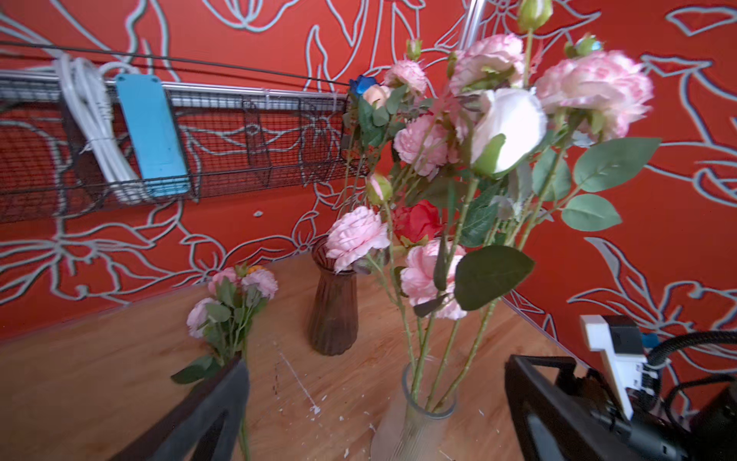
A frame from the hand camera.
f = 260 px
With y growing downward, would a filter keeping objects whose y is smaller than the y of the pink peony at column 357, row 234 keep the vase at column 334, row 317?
no
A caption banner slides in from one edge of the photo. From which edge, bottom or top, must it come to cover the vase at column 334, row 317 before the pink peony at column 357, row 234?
bottom
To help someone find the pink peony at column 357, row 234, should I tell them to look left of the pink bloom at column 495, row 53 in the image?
yes
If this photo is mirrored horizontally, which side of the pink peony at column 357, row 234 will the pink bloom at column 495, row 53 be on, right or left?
left
